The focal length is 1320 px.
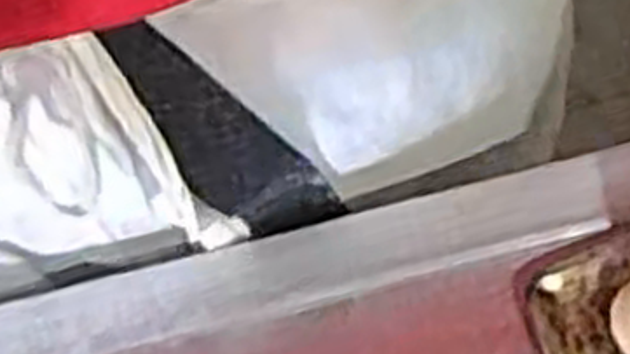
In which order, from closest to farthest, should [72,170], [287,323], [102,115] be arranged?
[102,115] → [72,170] → [287,323]

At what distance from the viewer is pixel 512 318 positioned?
1.525 ft

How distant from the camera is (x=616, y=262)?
450mm

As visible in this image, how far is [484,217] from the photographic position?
0.481 meters

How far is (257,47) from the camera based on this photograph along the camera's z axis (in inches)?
16.10

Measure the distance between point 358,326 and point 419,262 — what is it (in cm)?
3.3

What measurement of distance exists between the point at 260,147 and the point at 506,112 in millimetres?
133

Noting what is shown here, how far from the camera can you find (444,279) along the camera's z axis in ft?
1.567

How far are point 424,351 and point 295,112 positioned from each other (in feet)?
0.326

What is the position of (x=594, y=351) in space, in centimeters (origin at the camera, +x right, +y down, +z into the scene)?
(9.4, 5.9, 44.0)

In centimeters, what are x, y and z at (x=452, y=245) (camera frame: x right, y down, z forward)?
(5.0, 2.5, 48.2)

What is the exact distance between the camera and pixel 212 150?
0.413m

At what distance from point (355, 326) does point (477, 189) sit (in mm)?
68

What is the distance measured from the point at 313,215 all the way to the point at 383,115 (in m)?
0.058

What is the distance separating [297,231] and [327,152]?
0.038 m

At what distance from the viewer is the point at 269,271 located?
485 mm

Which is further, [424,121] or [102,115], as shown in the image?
[424,121]

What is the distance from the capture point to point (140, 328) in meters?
0.476

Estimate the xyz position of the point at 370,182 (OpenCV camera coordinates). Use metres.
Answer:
(0.021, 0.002, 0.507)

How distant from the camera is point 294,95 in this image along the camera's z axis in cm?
43.0

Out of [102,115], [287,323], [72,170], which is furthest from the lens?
[287,323]

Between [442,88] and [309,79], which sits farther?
[442,88]

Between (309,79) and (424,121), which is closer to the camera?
(309,79)
